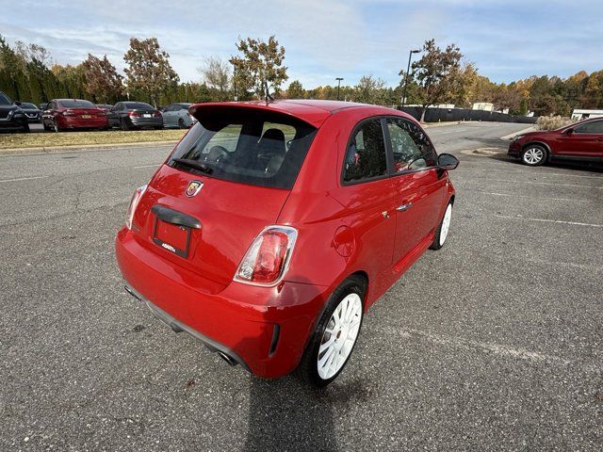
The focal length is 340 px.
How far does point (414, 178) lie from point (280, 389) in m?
1.96

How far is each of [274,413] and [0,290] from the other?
9.28ft

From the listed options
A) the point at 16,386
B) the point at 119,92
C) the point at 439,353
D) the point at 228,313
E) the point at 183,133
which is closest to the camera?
the point at 228,313

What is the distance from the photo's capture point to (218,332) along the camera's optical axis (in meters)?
1.86

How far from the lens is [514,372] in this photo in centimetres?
242

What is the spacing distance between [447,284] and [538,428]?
1.69m

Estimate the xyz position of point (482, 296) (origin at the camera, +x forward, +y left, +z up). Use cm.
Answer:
(340, -179, -69)

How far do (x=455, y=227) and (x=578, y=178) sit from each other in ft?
24.7

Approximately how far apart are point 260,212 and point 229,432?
1.23 meters

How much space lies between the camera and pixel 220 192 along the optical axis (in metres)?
2.04

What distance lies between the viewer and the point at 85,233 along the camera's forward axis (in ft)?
14.6

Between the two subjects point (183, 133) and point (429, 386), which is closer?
point (429, 386)

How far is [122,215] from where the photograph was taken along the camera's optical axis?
5168 mm

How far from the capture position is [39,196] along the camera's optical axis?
5.93 m

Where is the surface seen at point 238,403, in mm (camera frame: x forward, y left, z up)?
(2080, 378, -1071)

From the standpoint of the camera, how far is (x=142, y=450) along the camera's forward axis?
1.78m

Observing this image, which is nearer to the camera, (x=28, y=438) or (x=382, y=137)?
(x=28, y=438)

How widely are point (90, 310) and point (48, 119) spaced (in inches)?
673

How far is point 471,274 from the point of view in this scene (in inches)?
151

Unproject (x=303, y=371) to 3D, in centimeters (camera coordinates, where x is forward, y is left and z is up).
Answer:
(204, -1, -86)

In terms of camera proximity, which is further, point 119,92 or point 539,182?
point 119,92

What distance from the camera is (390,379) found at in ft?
7.57

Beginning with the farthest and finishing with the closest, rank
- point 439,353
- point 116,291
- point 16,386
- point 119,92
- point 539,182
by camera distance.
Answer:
point 119,92
point 539,182
point 116,291
point 439,353
point 16,386
